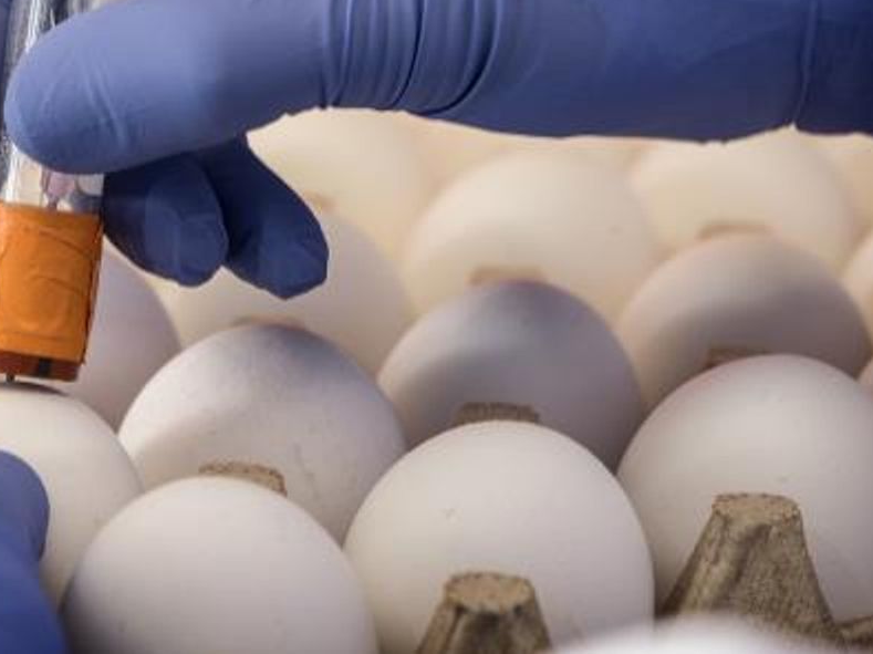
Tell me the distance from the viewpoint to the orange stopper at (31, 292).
540 millimetres
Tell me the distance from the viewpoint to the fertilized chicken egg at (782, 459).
561 millimetres
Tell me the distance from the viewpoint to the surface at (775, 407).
568 millimetres
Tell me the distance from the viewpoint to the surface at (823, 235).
734 millimetres
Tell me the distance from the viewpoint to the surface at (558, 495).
537 millimetres
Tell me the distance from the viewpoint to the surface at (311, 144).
749 millimetres
